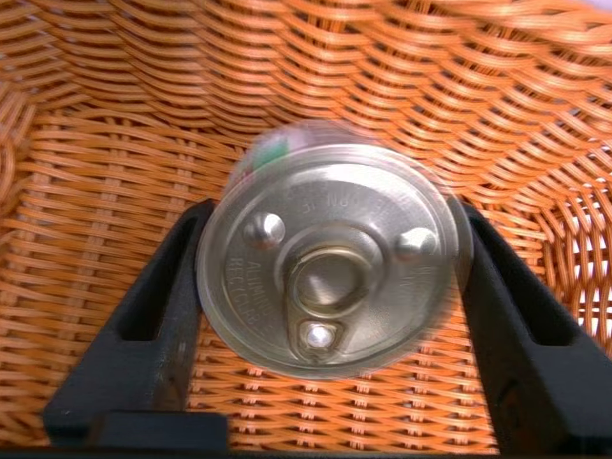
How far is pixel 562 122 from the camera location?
139mm

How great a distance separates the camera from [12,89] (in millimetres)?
137

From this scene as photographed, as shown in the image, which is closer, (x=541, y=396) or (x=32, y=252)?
(x=541, y=396)

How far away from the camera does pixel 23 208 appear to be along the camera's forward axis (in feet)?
0.48

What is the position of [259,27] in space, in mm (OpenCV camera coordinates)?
(-13, -56, 113)

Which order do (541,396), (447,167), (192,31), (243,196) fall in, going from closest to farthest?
(541,396)
(243,196)
(192,31)
(447,167)

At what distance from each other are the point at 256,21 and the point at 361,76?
0.04 metres

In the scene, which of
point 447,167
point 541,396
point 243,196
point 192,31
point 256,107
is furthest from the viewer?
point 447,167

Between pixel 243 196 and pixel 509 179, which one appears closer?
pixel 243 196

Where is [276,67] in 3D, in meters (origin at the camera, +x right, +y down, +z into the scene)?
(-0.009, -0.050, 0.127)

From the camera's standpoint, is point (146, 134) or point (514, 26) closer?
point (514, 26)

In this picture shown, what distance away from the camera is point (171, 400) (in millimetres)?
78

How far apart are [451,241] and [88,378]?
3.20 inches

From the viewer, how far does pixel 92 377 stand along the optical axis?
0.07 metres

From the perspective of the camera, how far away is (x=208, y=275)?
9.7 centimetres

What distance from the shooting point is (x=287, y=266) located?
0.10 metres

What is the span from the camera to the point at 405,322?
4.18 inches

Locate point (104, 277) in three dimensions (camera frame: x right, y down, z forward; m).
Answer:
(-0.076, 0.018, 0.153)

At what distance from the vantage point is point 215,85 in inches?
5.41

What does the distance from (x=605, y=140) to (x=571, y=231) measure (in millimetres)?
51

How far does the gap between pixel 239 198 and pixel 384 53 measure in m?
0.06

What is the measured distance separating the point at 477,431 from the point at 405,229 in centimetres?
13.5

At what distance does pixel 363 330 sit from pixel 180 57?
9.8 cm
